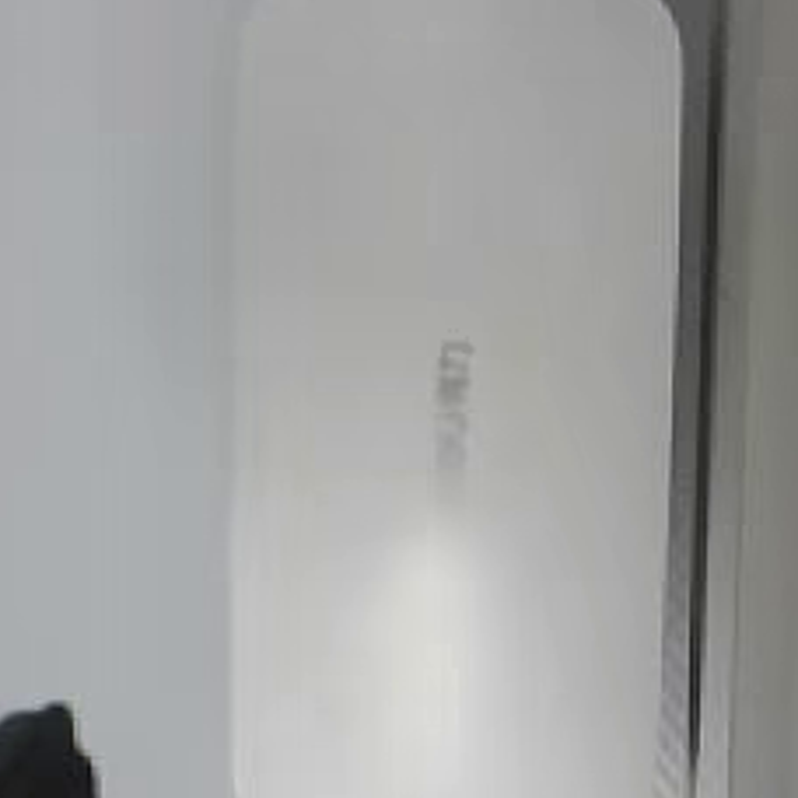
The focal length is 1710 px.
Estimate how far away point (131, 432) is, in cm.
26.8
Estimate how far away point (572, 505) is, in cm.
24.6
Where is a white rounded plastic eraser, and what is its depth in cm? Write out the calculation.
Pixel: (456, 120)
Edge pixels: (236, 405), (670, 415)
Apparent size = √((670 - 236)² + (415 - 405)²) = 434 px
True size ≈ 6.2 cm
Depth = focal length × true size / apparent size = 1710 × 6.2 / 434 = 24.4 cm
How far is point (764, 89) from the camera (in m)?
0.269
